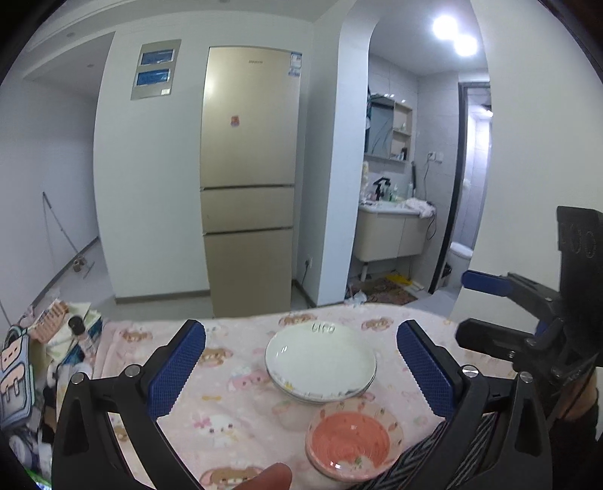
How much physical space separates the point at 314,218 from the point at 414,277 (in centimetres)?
138.9

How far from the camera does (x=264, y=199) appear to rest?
1.24 meters

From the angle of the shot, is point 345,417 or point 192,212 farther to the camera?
point 192,212

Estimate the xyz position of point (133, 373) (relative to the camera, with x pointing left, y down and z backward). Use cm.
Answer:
(6.2, 4.4, -6.1)

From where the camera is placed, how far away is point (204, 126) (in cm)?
96.5

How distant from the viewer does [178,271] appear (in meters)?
1.73

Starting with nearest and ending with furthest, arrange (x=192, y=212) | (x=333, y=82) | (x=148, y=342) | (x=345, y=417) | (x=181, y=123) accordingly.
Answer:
1. (x=345, y=417)
2. (x=148, y=342)
3. (x=333, y=82)
4. (x=181, y=123)
5. (x=192, y=212)

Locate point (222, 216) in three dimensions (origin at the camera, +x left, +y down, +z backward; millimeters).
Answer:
(424, -205, -1188)

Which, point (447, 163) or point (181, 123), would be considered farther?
point (447, 163)

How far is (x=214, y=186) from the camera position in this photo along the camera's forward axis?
1111 millimetres

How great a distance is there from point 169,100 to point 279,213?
47.43 inches

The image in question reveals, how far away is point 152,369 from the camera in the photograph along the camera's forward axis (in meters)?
0.07

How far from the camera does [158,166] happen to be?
1.36m

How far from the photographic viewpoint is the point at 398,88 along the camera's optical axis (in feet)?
5.63

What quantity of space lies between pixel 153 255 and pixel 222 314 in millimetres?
794

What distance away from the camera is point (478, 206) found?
8.637 ft

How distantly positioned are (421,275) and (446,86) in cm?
199.4

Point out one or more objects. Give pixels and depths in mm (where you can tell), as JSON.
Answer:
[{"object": "pink bowl", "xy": [352, 439], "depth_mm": 244}, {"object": "pink cartoon-print cloth", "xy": [234, 407], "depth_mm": 317}, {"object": "bottle", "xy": [81, 332]}, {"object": "gold fridge", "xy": [249, 181], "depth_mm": 1167}, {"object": "bathroom vanity", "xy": [392, 234], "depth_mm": 1759}]
